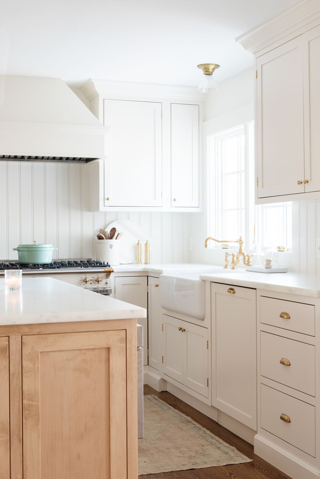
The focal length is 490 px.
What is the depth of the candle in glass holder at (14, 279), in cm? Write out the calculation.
Edges: (13, 269), (13, 290)
Physical size ~ 9.2 cm
Apparent size = 290 - 269 = 21 px
Depth = focal length * physical size / apparent size = 490 * 9.2 / 21 = 214.7 cm
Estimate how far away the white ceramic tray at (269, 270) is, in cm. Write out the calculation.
Edges: (246, 269), (288, 270)
Physical size ~ 27.7 cm
Apparent size = sqrt((288 - 246)**2 + (270 - 269)**2) = 42 px
Depth = focal length * physical size / apparent size = 490 * 27.7 / 42 = 323.2 cm
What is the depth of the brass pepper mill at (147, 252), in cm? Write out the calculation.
Edges: (147, 240), (146, 264)
Physical size ~ 22.4 cm
Apparent size = sqrt((147 - 146)**2 + (264 - 240)**2) = 24 px
Depth = focal length * physical size / apparent size = 490 * 22.4 / 24 = 457.3 cm
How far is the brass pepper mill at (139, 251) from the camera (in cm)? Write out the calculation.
Edges: (138, 240), (138, 264)
Physical size ~ 22.1 cm
Apparent size = 264 - 240 = 24 px
Depth = focal length * physical size / apparent size = 490 * 22.1 / 24 = 451.2 cm
